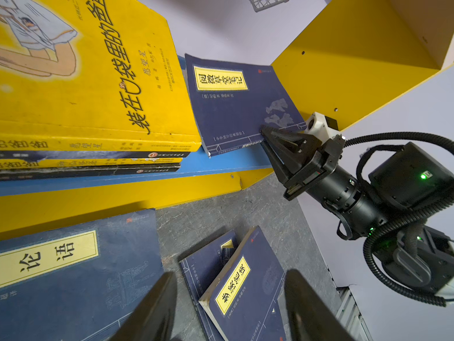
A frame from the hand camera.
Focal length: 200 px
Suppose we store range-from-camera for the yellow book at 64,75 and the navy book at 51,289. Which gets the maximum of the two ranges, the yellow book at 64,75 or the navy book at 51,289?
the navy book

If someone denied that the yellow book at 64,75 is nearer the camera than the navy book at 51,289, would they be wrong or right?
wrong

